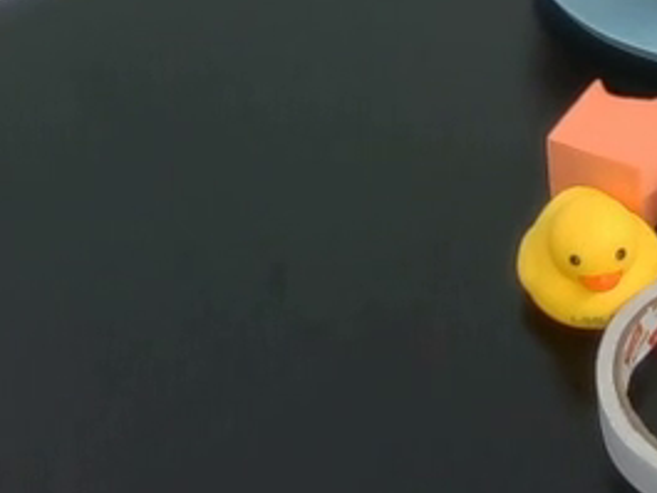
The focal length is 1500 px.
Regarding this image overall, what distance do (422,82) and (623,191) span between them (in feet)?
0.412

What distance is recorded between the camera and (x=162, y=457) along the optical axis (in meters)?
0.501

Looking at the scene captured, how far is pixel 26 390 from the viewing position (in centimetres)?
53.1

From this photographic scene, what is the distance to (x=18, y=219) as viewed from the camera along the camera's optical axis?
0.597 meters

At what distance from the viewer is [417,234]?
561 mm

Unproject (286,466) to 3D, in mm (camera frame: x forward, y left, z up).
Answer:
(491, 14, -71)

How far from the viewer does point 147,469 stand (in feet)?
1.635

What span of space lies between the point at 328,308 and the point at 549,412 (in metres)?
0.090

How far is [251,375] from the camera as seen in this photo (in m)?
0.522

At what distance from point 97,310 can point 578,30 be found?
0.780 ft

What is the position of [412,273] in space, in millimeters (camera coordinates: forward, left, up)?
(546, -30, -10)

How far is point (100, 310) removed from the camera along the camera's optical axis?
554mm

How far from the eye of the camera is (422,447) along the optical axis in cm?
49.0

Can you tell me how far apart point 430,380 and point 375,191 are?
0.321 feet

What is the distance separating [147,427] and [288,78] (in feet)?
0.625

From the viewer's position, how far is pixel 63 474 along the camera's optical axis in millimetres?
501

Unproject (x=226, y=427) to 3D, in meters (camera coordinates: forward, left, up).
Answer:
(0.506, 0.034, -0.060)
